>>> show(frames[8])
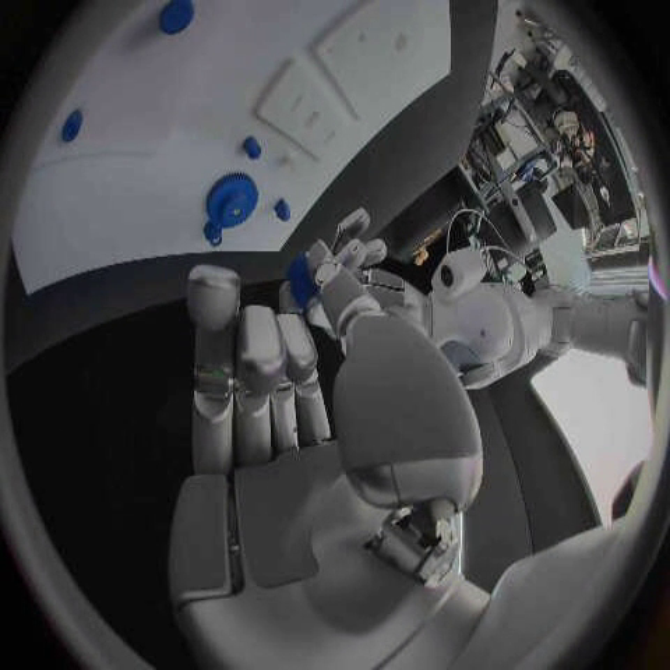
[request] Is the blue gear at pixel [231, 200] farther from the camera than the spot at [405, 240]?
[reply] no
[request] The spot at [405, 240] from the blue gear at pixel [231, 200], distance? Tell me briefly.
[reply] ~140.0cm
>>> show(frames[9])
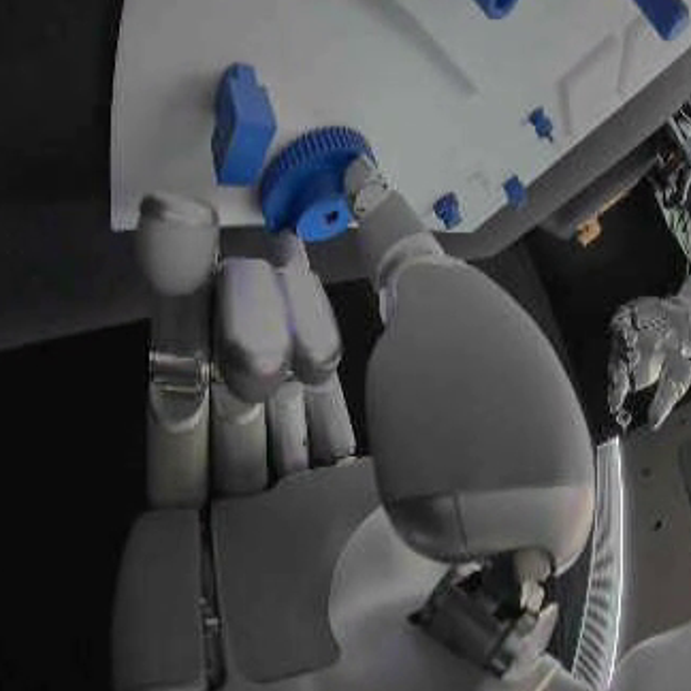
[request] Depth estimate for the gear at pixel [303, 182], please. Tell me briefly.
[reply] It's roughly 11.4cm from the lens.
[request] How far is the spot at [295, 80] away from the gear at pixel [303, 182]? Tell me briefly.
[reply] It comes to 3.8cm.
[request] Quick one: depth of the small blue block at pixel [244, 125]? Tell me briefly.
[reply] It's about 6.0cm away.
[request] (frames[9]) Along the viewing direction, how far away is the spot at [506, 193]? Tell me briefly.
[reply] Roughly 25.2cm.
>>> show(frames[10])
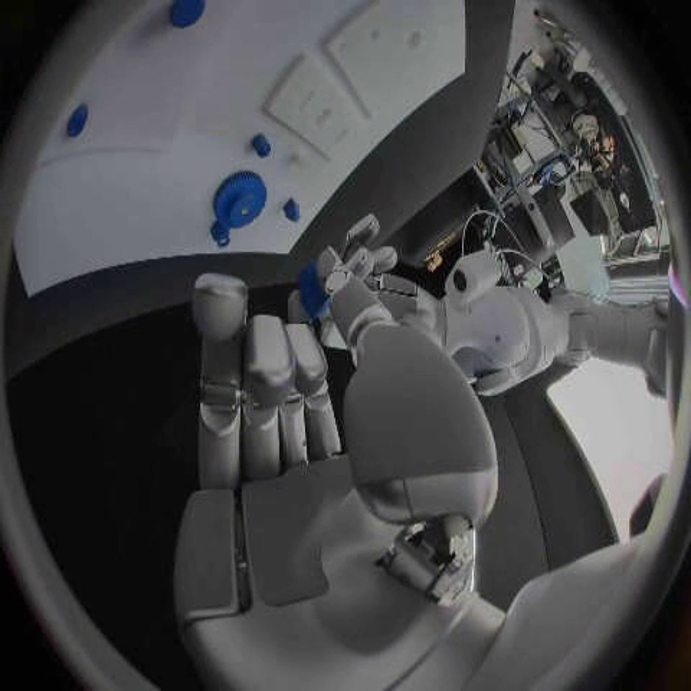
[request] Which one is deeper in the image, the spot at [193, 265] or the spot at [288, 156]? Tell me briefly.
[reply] The spot at [193, 265] is more distant.
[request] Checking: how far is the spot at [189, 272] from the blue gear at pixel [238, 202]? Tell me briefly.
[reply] Around 12.5cm, point to point.
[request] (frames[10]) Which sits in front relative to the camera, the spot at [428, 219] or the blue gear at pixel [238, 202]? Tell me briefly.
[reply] Closer: the blue gear at pixel [238, 202]
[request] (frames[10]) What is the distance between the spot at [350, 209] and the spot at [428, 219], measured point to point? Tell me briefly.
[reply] The distance is about 109.7cm.
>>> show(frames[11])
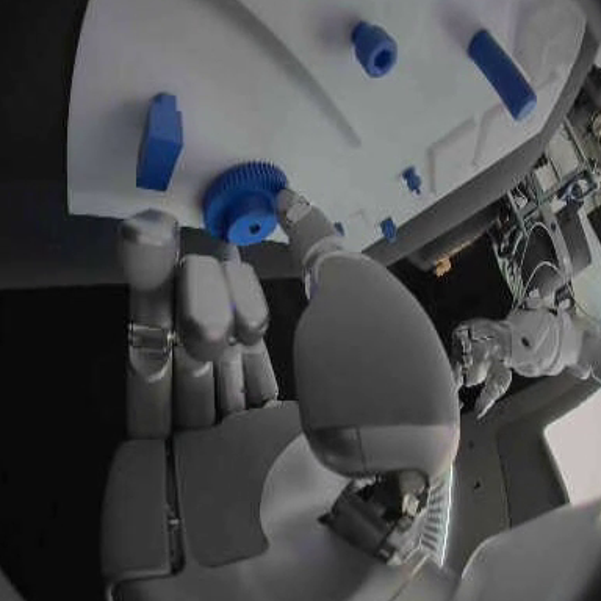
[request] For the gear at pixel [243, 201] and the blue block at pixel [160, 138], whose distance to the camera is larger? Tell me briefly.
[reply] The farther one is the gear.
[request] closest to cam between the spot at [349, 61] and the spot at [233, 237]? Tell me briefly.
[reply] The spot at [349, 61].
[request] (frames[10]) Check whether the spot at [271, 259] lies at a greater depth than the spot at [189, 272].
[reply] yes
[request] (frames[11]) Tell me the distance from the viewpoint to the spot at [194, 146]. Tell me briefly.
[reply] I'd say 8.1cm.
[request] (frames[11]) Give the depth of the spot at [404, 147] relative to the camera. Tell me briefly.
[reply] I'd estimate 13.9cm.
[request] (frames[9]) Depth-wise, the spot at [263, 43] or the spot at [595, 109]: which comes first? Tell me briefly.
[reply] The spot at [263, 43], it seems.
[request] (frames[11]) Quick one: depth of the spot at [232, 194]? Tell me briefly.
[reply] I'd estimate 10.6cm.
